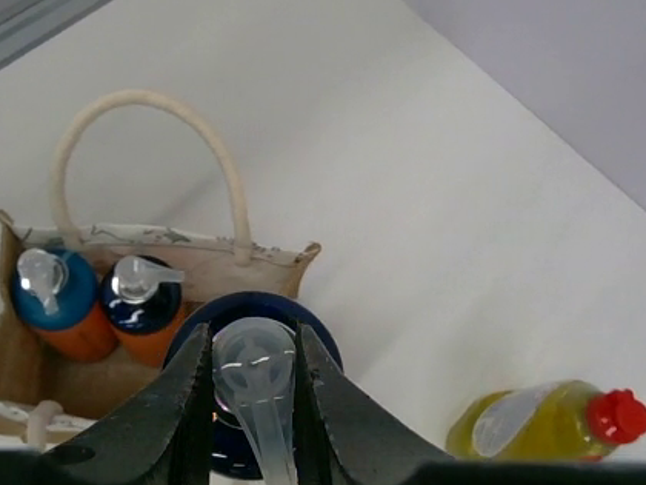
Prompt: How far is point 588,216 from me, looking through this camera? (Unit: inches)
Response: 25.5 inches

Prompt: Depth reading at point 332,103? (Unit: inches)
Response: 25.2 inches

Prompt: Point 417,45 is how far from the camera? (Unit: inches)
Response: 27.2 inches

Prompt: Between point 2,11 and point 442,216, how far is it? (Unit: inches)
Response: 21.1 inches

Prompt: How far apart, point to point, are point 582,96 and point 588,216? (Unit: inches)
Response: 4.8 inches

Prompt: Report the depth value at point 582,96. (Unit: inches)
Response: 24.6 inches

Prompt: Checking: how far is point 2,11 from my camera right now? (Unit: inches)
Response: 25.6 inches

